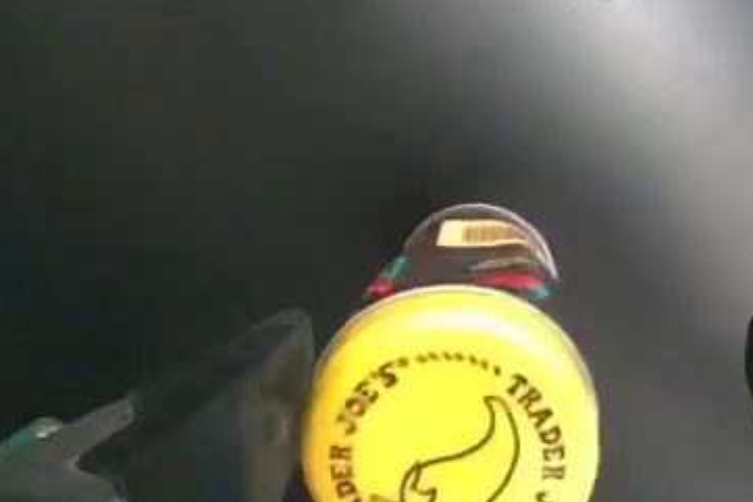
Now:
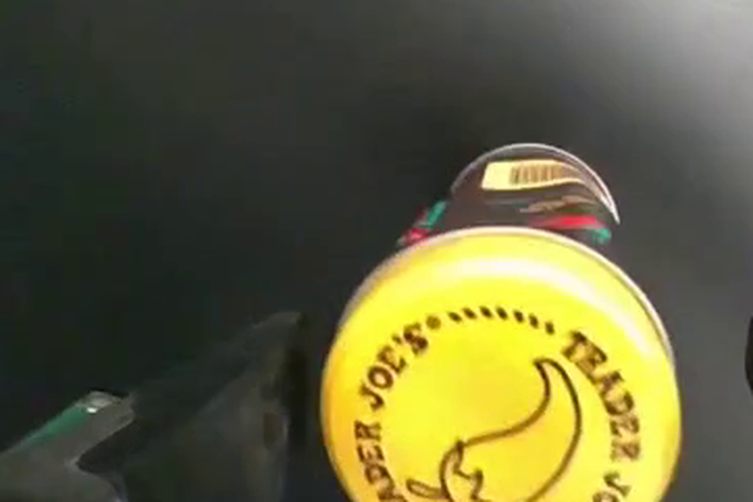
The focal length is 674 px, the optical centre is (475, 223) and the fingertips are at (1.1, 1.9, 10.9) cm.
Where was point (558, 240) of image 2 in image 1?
[504, 297]
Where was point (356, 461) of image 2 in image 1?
[329, 478]
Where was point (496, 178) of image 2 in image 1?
[450, 235]
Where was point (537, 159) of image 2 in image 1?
[486, 220]
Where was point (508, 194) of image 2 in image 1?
[461, 251]
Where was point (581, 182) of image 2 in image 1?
[524, 243]
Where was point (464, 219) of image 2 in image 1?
[425, 274]
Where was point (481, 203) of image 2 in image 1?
[438, 258]
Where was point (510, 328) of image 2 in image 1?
[465, 370]
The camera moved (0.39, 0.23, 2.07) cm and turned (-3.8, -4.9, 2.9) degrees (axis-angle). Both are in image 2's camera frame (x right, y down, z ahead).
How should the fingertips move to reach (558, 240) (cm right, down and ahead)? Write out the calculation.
In image 1: (504, 297)
Lens distortion: small
Corrected for the turn = (504, 297) rotated by (3.8, 4.9, -2.9) degrees = (564, 249)
Disparity in y = 249 − 240 = 9 px, too small to triangulate
Depth ≈ 8.9 cm
Right of the camera = (x − centre x) × depth / focal length = (558 − 475) × 8.9 / 674 = 1.1 cm
Down from the camera = (y − centre y) × depth / focal length = (240 − 223) × 8.9 / 674 = 0.2 cm
From the fingertips = (right, down, depth) − fingertips = (1.1, 0.2, 8.9) − (1.1, 1.9, 10.9) = (0.0, -1.7, -2.0) cm
Between the fingers? no
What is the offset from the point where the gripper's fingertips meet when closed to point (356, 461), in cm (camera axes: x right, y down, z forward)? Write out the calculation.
In image 1: (329, 478)
Lens distortion: small
Corrected for the turn = (329, 478) rotated by (3.8, 4.9, -2.9) degrees = (402, 430)
Disparity in x = 402 − 356 = 46 px
Pixels from centre = 402 − 475 = -73 px
Depth = (focal length × move right − pixels from centre × move ahead) / disparity = (674 × 0.39 − (-73) × 2.07) / 46 = (262.86 − (-151.11)) / 46 = 413.97 / 46 = 9.0 cm
Right of the camera = (x − centre x) × depth / focal length = (356 − 475) × 9.0 / 674 = -1.6 cm
Down from the camera = (y − centre y) × depth / focal length = (461 − 223) × 9.0 / 674 = 3.2 cm
From the fingertips = (right, down, depth) − fingertips = (-1.6, 3.2, 9.0) − (1.1, 1.9, 10.9) = (-2.7, 1.3, -1.9) cm
Between the fingers? maybe
